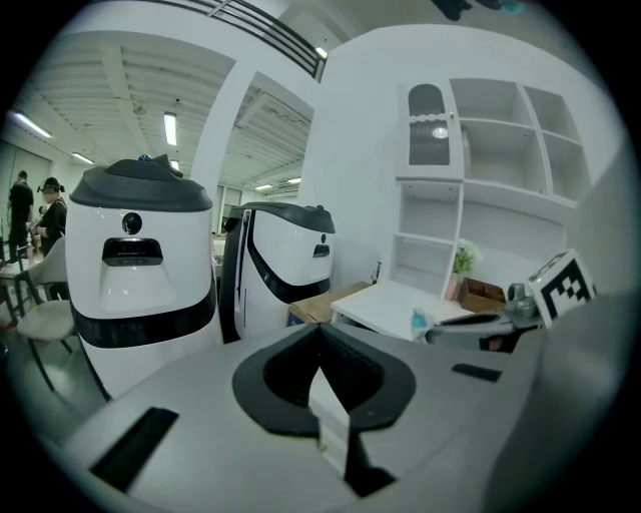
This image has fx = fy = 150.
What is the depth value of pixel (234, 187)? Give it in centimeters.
389.8 centimeters

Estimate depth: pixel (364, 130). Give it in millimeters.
939 millimeters

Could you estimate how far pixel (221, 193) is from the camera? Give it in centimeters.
366.6 centimeters

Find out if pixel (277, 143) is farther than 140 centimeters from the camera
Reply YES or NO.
YES

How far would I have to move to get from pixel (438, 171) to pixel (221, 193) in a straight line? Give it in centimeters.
471.6 centimeters

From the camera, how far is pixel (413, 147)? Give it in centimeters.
54.0 centimeters

